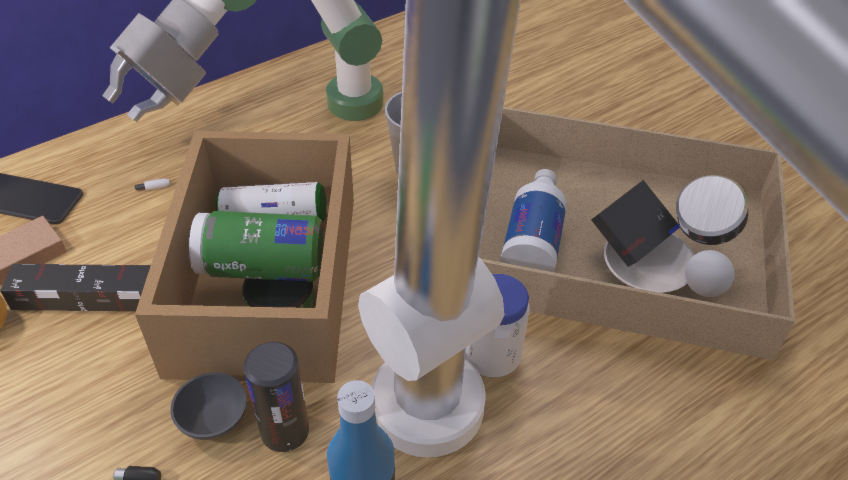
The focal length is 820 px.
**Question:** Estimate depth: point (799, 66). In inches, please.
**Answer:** Point (799, 66) appears at a camera distance of 13.0 inches.

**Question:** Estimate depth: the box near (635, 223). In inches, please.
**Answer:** The box near (635, 223) appears at a camera distance of 40.9 inches.

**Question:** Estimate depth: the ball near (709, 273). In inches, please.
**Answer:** The ball near (709, 273) appears at a camera distance of 38.2 inches.

